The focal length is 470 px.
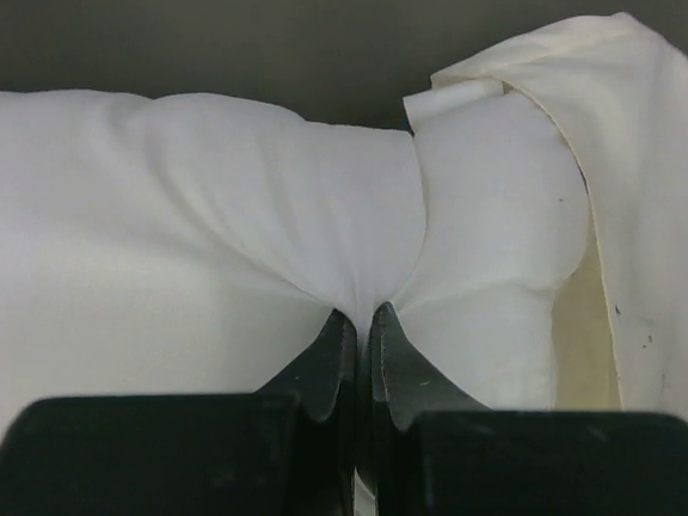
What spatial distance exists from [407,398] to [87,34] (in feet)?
1.17

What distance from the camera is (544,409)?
1.29 inches

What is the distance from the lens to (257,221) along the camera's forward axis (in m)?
0.16

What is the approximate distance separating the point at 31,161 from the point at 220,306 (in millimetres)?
82

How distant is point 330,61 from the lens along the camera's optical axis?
31.7cm

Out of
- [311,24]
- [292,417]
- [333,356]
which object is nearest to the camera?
[292,417]

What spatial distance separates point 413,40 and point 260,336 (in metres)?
0.25

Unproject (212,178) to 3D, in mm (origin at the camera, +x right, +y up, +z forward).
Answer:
(-45, 27, 159)

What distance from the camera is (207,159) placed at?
0.16 meters

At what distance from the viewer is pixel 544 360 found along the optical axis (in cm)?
14.9

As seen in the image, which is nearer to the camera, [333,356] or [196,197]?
[333,356]

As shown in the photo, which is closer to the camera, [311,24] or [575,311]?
[575,311]

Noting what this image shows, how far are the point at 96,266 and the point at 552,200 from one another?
6.27 inches

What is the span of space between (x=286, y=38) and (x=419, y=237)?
225 mm

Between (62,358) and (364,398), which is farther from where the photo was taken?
(62,358)

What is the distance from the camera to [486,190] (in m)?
0.16

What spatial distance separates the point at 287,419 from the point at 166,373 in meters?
0.13

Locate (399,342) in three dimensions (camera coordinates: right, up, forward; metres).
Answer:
(0.013, -0.019, 0.107)

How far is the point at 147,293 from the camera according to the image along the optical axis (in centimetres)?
15.4

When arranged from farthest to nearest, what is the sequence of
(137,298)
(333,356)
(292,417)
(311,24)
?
(311,24), (137,298), (333,356), (292,417)

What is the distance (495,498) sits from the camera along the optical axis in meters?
0.03

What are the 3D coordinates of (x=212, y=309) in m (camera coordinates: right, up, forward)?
(-0.043, -0.017, 0.154)

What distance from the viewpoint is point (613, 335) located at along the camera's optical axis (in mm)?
189
